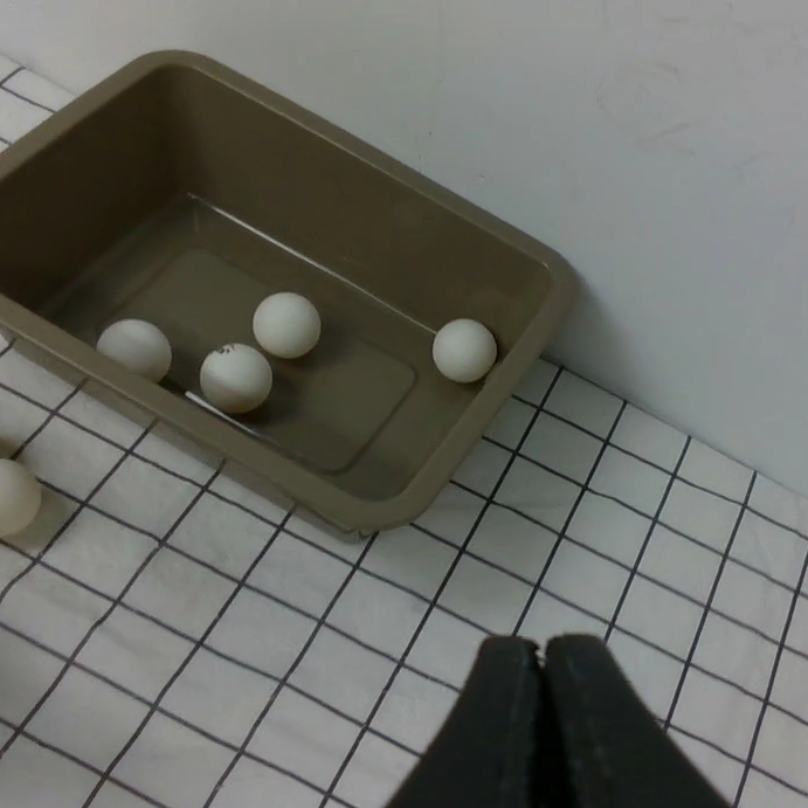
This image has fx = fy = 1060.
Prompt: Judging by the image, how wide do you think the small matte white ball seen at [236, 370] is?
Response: about 3.9 centimetres

